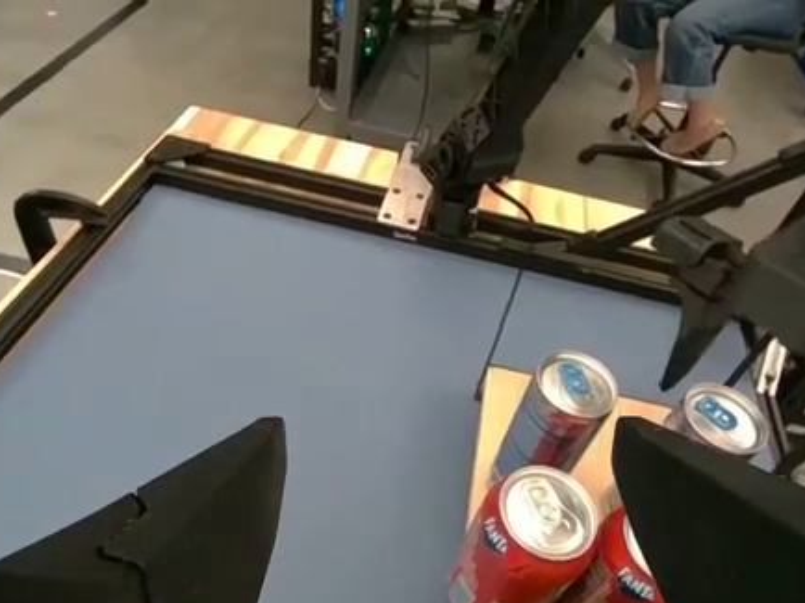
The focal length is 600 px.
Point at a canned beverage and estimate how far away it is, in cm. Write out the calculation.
Pixel: (527, 550)
Opposite edges: (480, 508), (557, 593)
Span in pixels = sqrt((557 - 480)^2 + (593 - 508)^2) = 115 px
Real span ≈ 5.9 cm
Depth = focal length * real span / span in pixels = 600 * 5.9 / 115 = 30.8 cm
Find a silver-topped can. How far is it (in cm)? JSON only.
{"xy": [716, 416], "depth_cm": 37.4}
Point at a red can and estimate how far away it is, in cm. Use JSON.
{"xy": [614, 602], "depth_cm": 32.5}
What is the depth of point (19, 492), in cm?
46.1
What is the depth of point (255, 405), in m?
0.550
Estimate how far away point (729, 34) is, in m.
2.007
